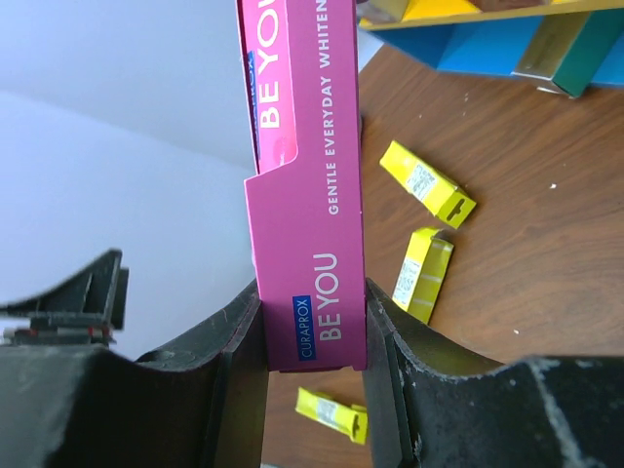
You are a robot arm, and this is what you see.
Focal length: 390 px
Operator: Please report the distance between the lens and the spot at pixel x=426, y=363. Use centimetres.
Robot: 6.8cm
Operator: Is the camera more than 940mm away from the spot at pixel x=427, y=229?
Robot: no
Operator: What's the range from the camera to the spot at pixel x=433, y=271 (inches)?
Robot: 17.4in
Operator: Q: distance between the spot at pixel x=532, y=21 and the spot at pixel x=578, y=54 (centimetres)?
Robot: 11.3cm
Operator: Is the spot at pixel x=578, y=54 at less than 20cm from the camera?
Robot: no
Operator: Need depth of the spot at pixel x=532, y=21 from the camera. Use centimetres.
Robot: 40.0cm
